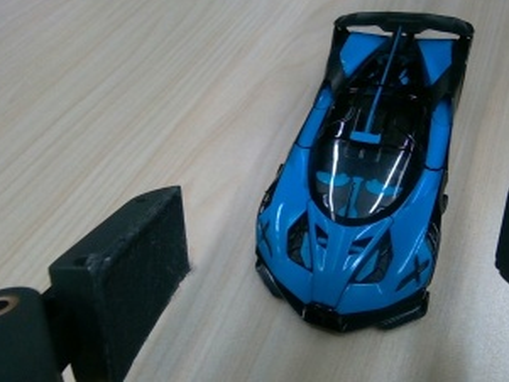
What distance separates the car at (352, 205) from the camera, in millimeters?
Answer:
138
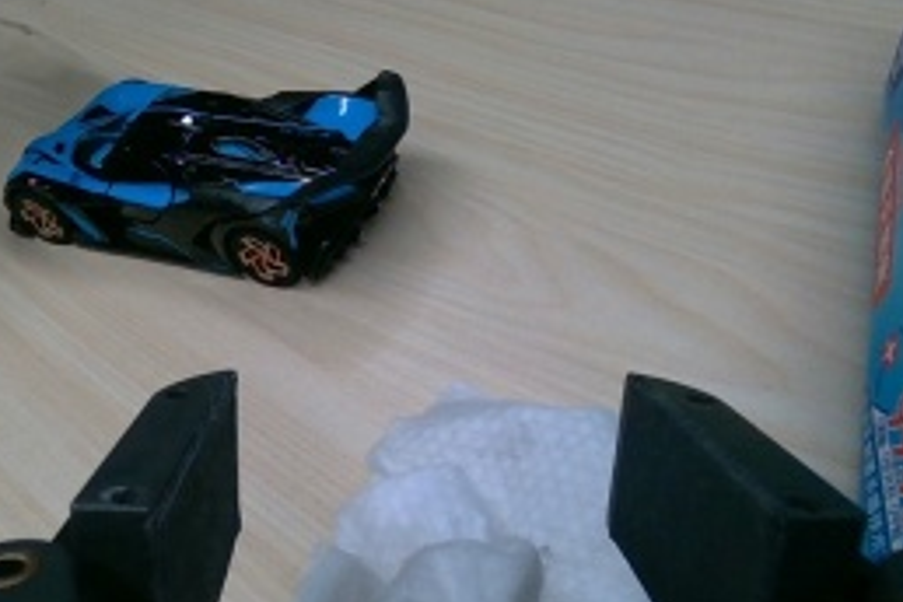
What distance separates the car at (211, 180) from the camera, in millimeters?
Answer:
227
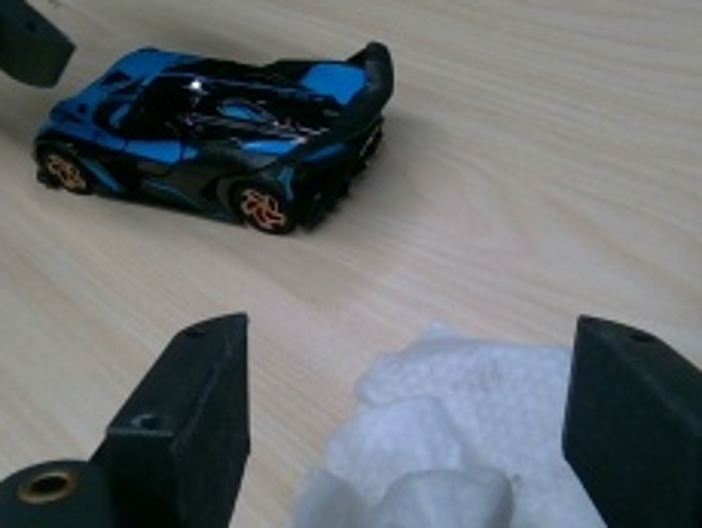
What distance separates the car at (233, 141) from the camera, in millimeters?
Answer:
217
